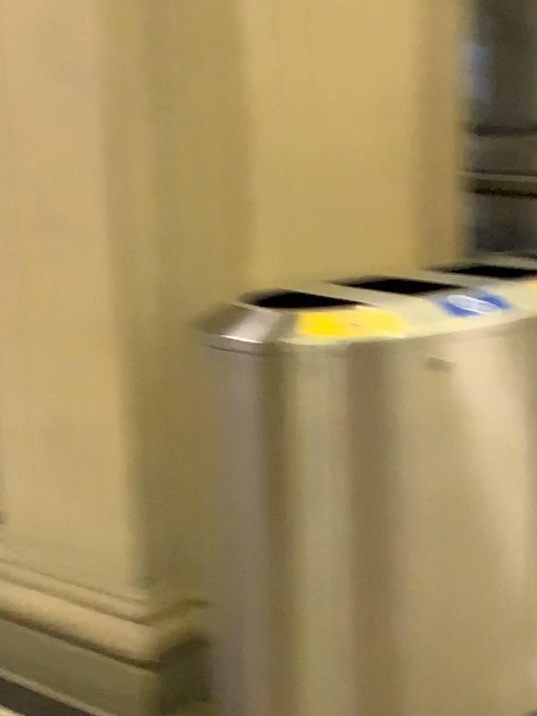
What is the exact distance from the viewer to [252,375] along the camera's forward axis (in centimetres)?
238

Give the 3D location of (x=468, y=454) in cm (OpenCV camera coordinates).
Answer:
(41, 20, 266)

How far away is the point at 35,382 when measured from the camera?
2.98 metres

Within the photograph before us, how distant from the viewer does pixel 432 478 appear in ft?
8.53

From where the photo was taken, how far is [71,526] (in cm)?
305

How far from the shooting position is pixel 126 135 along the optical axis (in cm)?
291

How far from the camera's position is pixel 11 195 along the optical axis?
9.54 feet

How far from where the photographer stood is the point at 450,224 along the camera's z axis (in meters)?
3.62

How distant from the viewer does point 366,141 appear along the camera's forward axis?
10.7ft

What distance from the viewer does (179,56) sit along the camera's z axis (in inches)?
112

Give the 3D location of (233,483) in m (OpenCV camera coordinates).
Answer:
(-0.07, 0.24, 2.42)

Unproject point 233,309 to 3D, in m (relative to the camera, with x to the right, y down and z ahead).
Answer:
(-0.07, -0.09, 2.50)
